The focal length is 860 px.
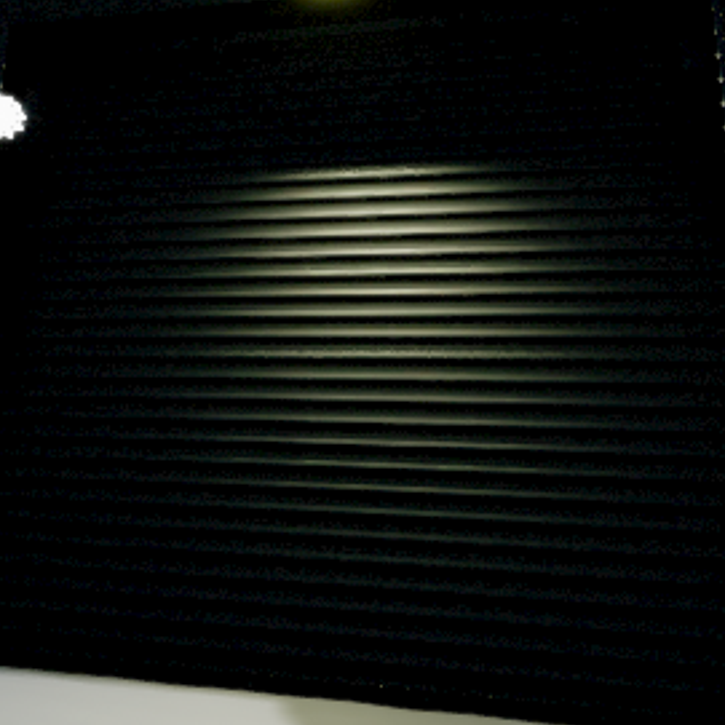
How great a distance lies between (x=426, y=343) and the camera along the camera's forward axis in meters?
5.58

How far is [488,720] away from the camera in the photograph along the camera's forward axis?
187 inches

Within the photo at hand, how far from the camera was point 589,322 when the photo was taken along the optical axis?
17.8 feet

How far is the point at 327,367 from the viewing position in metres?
5.67

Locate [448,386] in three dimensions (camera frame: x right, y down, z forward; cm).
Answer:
(51, 10, 553)

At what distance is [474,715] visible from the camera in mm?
4837

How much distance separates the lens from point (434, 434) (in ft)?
18.1

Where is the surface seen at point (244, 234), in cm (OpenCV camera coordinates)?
(-84, -93, 586)

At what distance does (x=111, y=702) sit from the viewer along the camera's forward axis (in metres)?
4.70

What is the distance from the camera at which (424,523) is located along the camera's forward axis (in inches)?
216

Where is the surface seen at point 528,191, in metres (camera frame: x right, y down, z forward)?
(1.06, -1.15, 5.57)

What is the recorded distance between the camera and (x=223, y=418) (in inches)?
226
